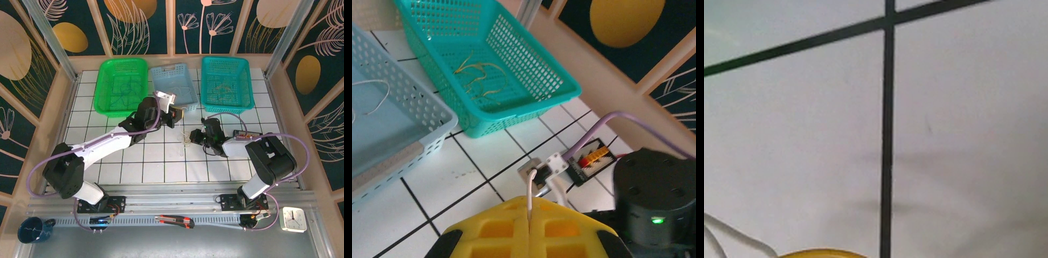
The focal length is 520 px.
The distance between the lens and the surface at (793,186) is 6.2 inches.
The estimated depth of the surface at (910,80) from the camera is 5.2 inches.
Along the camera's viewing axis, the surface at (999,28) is 4.6 inches out.
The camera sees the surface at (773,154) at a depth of 6.6 inches.
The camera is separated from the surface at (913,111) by 5.1 inches.
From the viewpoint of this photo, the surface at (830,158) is 5.8 inches away.
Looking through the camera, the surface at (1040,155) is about 4.2 inches away.
